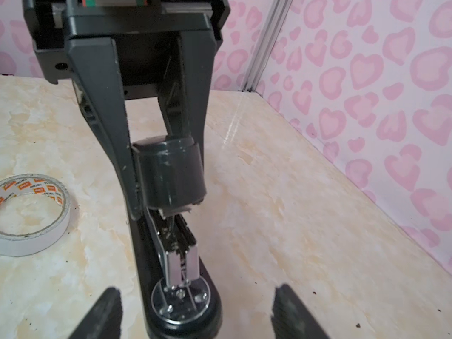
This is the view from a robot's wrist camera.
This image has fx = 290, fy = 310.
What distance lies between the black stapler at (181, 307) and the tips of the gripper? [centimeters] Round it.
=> Something like 4 cm.
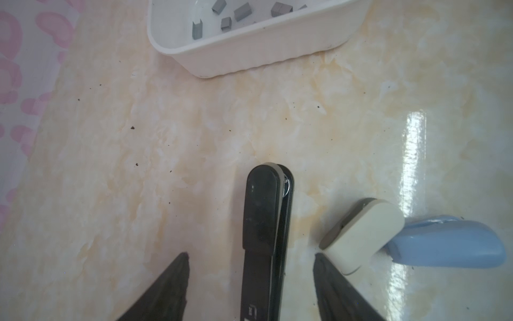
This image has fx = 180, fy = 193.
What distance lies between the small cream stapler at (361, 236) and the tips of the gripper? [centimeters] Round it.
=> Something like 9 cm.
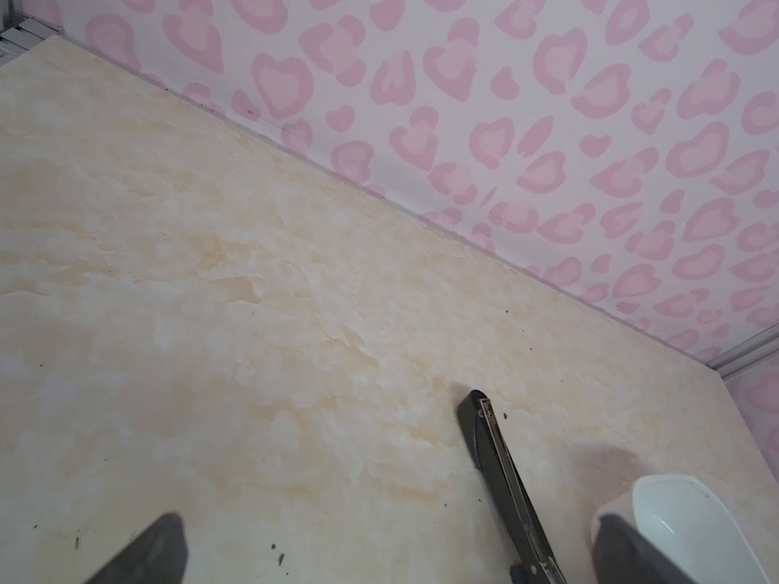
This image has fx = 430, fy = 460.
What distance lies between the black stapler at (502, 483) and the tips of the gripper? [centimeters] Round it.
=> Something like 31 cm.
